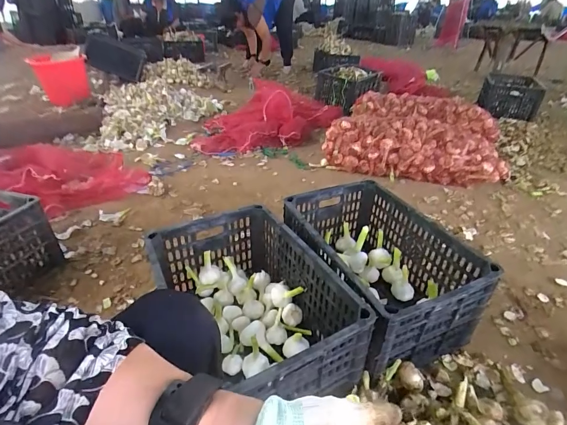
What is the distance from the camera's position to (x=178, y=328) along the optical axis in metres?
0.359

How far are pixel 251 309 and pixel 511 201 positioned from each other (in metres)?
1.140

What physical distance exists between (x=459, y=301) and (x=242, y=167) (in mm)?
1190

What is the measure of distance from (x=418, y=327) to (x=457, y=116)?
126.8cm

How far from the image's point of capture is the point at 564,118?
2105 mm

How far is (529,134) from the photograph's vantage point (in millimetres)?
1635

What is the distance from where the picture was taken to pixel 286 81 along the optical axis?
274.5 cm

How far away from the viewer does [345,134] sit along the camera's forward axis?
4.589ft

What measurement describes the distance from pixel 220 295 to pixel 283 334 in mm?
197

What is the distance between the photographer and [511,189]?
136.1 cm

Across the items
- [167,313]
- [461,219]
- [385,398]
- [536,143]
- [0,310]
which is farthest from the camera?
[536,143]

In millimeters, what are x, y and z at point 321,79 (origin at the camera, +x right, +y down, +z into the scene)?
(250, -869, 2155)

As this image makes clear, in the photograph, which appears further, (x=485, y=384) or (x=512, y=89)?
(x=512, y=89)

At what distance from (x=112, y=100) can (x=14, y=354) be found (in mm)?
1940

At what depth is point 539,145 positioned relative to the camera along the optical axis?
5.426 ft

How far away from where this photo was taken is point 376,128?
4.529 ft

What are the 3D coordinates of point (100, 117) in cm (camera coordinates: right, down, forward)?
(-96.1, -49.7, 173.5)

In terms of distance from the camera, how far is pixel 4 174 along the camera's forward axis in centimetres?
114.5

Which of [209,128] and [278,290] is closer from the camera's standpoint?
[278,290]

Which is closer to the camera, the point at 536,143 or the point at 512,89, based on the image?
the point at 536,143

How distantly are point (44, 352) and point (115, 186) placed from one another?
115.0cm

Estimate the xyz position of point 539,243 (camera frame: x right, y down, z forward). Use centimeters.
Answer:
(83.9, 10.2, 108.3)

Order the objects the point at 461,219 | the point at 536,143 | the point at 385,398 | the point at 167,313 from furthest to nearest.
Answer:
the point at 536,143 > the point at 461,219 > the point at 385,398 > the point at 167,313
